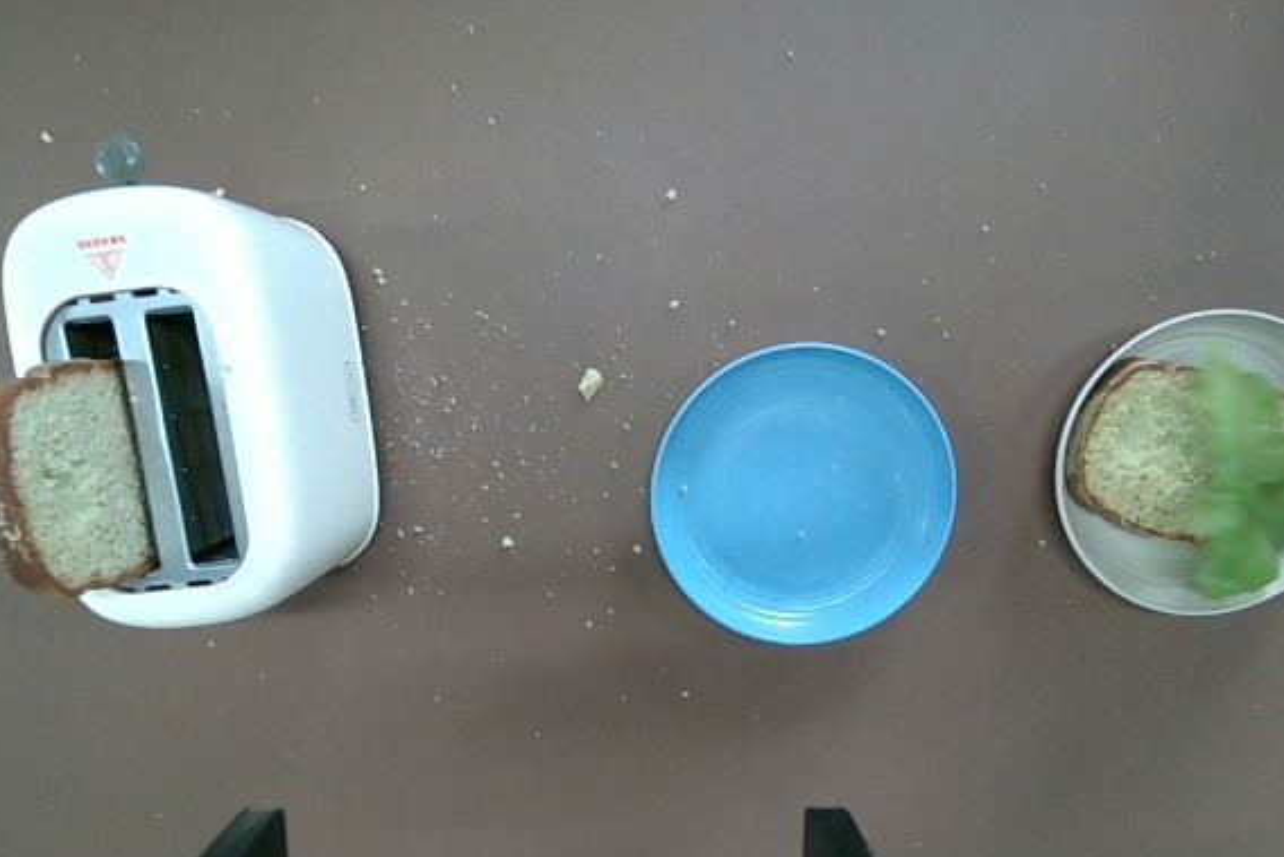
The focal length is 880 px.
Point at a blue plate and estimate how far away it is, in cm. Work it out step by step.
Pixel: (805, 485)
Opposite edges: (652, 494), (955, 494)
Apparent size = 955 − 652 = 303 px
Real size ≈ 19.4 cm
Distance from the camera = focal length × real size ÷ apparent size = 880 × 19.4 ÷ 303 = 56.3 cm
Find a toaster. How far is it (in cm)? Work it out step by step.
Pixel: (222, 304)
Opposite edges: (157, 186), (235, 617)
Apparent size = √((235 − 157)² + (617 − 186)²) = 438 px
Real size ≈ 21.3 cm
Distance from the camera = focal length × real size ÷ apparent size = 880 × 21.3 ÷ 438 = 42.8 cm
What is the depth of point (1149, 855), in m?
0.621
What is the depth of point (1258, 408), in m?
0.548
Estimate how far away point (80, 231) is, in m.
0.413
